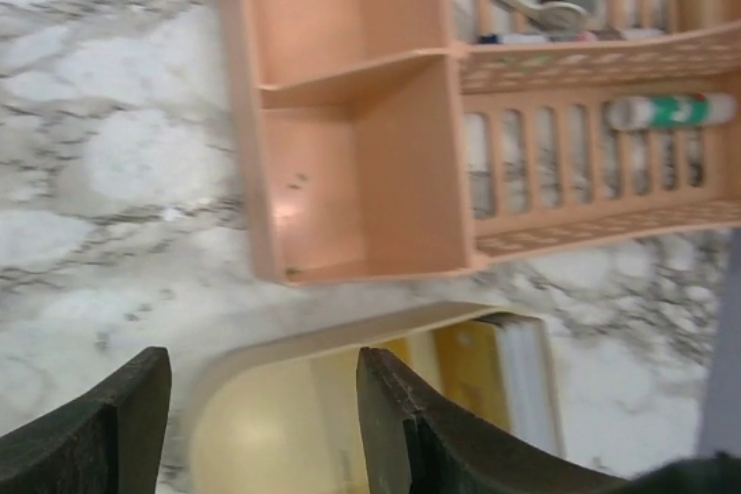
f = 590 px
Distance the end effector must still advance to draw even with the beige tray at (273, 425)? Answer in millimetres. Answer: About 55 millimetres
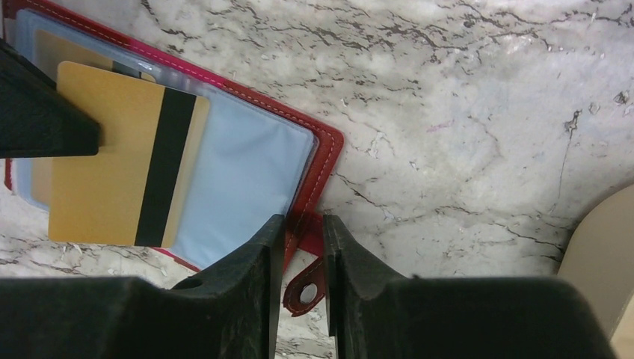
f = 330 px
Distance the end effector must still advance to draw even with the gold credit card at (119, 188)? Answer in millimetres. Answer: About 10 millimetres
